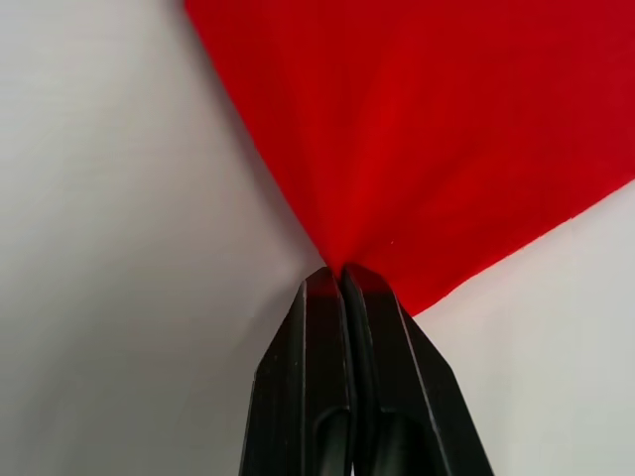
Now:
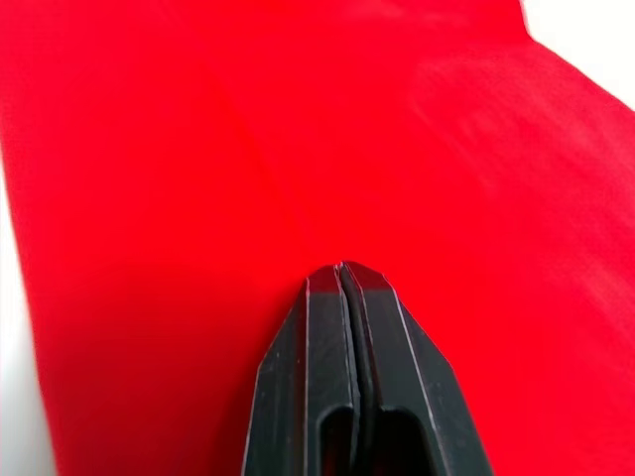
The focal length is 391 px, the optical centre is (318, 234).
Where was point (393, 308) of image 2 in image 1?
on the gripper
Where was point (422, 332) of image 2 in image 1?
on the gripper
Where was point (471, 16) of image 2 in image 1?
out of view
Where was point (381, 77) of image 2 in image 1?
out of view
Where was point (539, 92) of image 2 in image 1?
out of view
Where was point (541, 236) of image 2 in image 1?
out of view
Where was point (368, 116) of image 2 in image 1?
out of view
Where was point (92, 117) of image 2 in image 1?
out of view
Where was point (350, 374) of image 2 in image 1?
on the gripper
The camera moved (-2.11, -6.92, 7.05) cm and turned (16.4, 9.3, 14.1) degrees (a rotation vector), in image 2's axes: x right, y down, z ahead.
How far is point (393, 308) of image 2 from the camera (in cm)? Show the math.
Same point in image 1: it moves with the camera, so can't triangulate
Depth by eye: about 6.8 cm
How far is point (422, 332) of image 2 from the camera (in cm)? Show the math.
Same point in image 1: it moves with the camera, so can't triangulate
Depth by eye: about 6.5 cm
